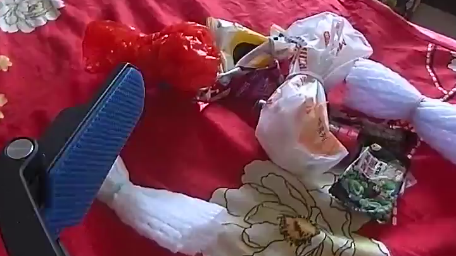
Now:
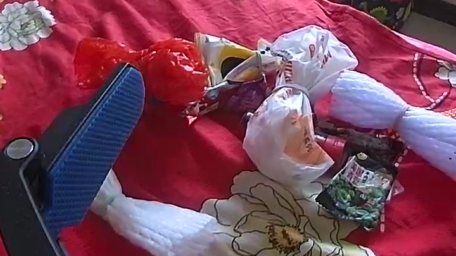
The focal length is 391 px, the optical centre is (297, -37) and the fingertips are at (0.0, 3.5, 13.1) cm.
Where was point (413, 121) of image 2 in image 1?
[427, 112]
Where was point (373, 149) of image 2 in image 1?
[386, 140]
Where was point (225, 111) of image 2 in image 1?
[237, 98]
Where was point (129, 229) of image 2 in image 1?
[136, 219]
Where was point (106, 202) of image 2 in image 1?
[112, 190]
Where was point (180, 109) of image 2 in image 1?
[191, 95]
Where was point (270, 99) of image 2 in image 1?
[284, 86]
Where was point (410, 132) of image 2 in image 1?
[423, 123]
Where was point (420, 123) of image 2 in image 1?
[434, 115]
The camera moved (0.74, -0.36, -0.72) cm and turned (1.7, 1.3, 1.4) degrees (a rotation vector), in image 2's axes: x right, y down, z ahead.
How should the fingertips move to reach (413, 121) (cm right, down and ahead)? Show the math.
Same point in image 1: (427, 112)
Lens distortion: too large to triangulate
Estimated depth ≈ 31.2 cm
Right of the camera ≈ 10.1 cm
Down from the camera ≈ 13.9 cm
Offset = (right, down, depth) - fingertips = (10.1, 13.9, 31.2) - (0.0, 3.5, 13.1) = (10.1, 10.4, 18.1) cm
If I closed now, would that point be between the fingertips? no
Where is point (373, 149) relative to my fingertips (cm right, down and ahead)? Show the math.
Same point in image 1: (386, 140)
Lens distortion: too large to triangulate
Estimated depth ≈ 31.0 cm
Right of the camera ≈ 6.6 cm
Down from the camera ≈ 16.4 cm
Offset = (right, down, depth) - fingertips = (6.6, 16.4, 31.0) - (0.0, 3.5, 13.1) = (6.6, 12.9, 17.9) cm
If I closed now, would that point be between the fingertips? no
